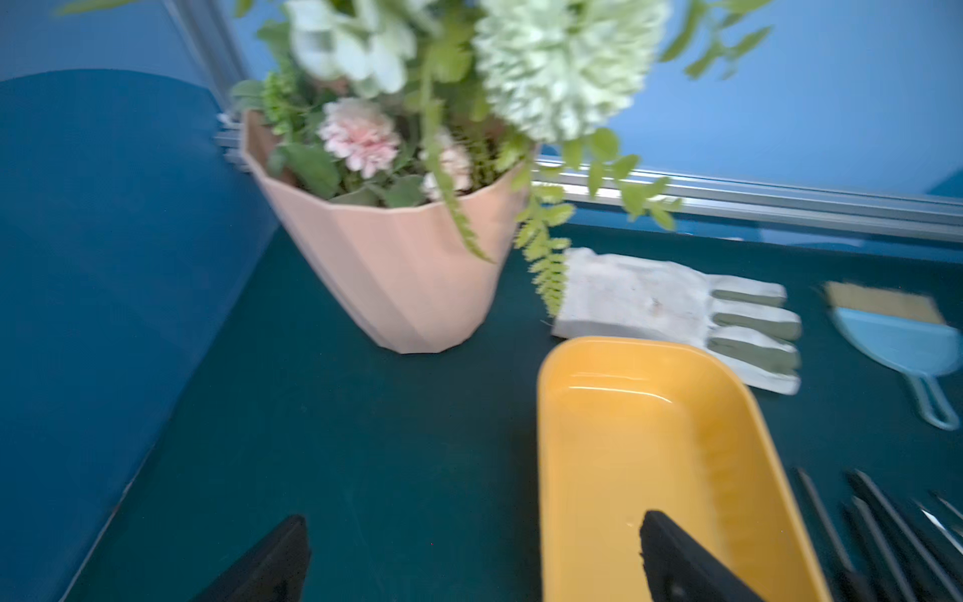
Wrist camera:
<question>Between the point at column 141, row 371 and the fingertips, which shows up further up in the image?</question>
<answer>the point at column 141, row 371</answer>
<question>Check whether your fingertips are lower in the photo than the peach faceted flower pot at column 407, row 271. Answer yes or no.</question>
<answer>yes</answer>
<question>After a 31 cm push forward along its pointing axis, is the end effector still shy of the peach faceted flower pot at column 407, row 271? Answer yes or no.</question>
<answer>no</answer>
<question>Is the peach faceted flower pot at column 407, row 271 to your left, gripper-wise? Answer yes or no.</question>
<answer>yes</answer>
